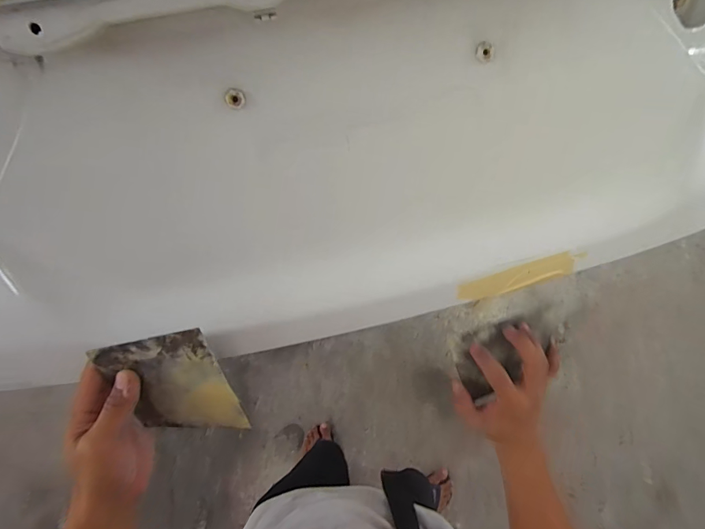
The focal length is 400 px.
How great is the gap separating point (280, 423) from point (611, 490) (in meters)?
1.179

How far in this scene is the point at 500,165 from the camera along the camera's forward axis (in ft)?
1.186

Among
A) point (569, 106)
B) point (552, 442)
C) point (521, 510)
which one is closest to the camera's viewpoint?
point (569, 106)

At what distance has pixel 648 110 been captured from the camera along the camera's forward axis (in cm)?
36.2

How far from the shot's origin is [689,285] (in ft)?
4.925

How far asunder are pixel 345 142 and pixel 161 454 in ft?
5.187

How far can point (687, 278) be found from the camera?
4.930 ft

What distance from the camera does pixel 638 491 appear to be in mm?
1337

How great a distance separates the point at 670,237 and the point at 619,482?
1.372 metres

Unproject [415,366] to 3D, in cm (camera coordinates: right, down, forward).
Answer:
(24.3, 38.3, 150.9)

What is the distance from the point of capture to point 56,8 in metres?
0.265

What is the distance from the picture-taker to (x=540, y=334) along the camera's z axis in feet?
1.589

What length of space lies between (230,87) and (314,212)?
11.7cm

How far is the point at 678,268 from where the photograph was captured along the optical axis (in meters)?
1.508

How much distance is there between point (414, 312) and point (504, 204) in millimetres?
133

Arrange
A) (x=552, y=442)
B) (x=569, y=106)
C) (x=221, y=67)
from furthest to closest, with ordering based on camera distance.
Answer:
1. (x=552, y=442)
2. (x=569, y=106)
3. (x=221, y=67)

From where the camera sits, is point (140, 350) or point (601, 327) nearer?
point (140, 350)

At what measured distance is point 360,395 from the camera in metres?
1.504

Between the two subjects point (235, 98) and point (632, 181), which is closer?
point (235, 98)

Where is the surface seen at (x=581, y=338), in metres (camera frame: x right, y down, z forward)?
(0.887, 0.285, 1.488)

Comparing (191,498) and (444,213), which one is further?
(191,498)

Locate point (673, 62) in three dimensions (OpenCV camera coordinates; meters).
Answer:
(0.302, -0.190, 0.355)

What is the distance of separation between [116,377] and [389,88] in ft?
1.094
